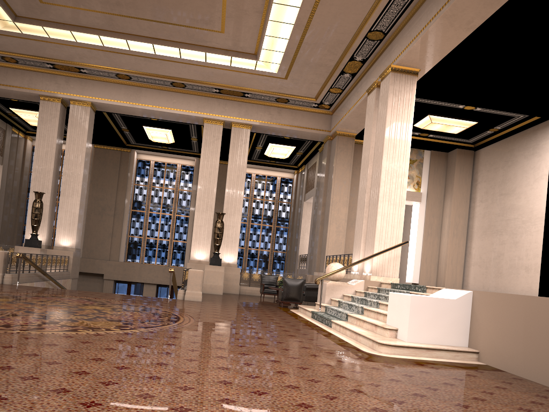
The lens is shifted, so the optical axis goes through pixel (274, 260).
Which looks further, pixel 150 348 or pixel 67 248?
pixel 67 248

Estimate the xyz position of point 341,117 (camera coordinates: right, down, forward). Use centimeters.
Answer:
(235, -498, 1651)

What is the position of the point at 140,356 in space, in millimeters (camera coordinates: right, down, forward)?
(-1312, 939, 4613)

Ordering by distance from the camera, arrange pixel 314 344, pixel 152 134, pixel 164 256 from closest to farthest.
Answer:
pixel 314 344 → pixel 152 134 → pixel 164 256

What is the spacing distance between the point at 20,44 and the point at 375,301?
13.8m

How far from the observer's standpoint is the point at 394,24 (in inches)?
453

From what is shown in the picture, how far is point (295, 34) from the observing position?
1260 centimetres

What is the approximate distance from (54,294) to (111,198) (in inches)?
565

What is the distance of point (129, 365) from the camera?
4197 mm

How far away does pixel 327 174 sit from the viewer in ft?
59.5

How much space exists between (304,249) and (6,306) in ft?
53.9

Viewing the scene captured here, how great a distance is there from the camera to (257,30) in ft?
42.2

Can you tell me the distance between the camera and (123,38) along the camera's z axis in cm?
1387

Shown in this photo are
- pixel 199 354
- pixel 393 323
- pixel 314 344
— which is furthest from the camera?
pixel 393 323

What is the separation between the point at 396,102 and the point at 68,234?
11.9m

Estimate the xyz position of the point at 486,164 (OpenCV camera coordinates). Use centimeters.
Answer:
(782, -351, 1741)

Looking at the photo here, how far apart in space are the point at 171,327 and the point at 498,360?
4.47m

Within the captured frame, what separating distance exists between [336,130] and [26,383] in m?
15.6

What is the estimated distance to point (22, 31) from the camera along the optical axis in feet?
46.0

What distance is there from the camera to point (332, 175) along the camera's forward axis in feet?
57.4

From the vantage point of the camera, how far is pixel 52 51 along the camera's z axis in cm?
1521

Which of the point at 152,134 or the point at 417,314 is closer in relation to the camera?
the point at 417,314

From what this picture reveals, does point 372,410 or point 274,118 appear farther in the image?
point 274,118
